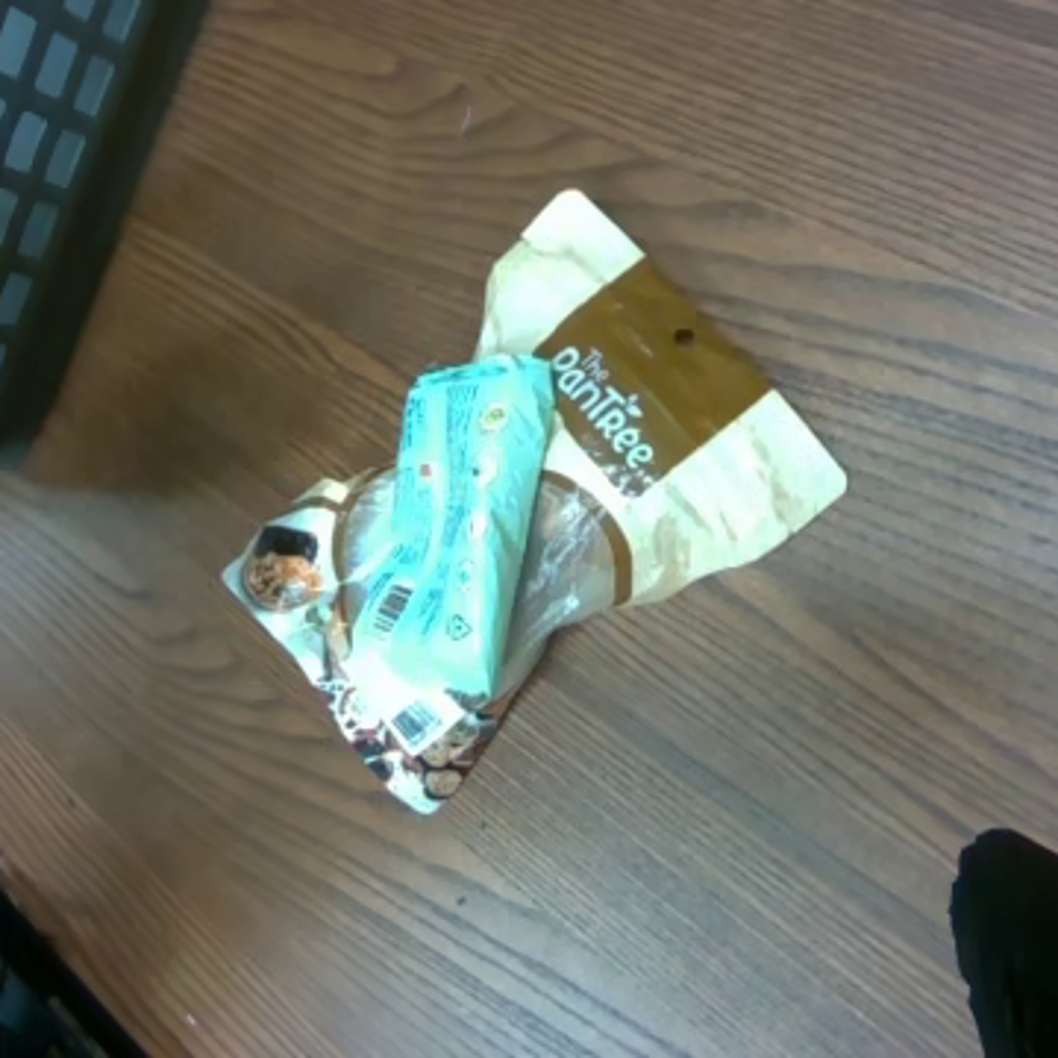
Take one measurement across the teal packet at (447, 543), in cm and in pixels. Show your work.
Real size ~ 15.4 cm
Endpoints: (409, 745), (483, 361)
Size in pixels = sqrt((483 - 409)**2 + (745 - 361)**2) = 391 px
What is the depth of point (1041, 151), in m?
0.31
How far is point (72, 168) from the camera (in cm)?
46.0
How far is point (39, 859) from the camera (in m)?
0.52
